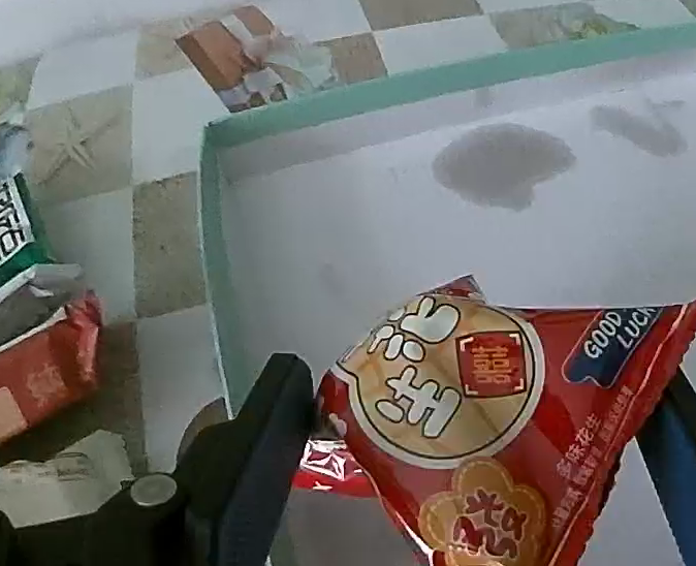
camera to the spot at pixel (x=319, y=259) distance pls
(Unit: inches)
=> 8.9 inches
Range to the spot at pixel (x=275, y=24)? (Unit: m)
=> 0.309 meters
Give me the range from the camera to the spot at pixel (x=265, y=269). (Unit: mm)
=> 225 millimeters
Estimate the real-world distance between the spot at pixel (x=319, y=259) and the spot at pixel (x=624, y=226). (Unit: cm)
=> 11.3 centimeters
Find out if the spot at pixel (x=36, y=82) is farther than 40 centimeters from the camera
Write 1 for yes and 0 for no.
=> 0
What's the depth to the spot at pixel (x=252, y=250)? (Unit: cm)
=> 23.0 centimeters
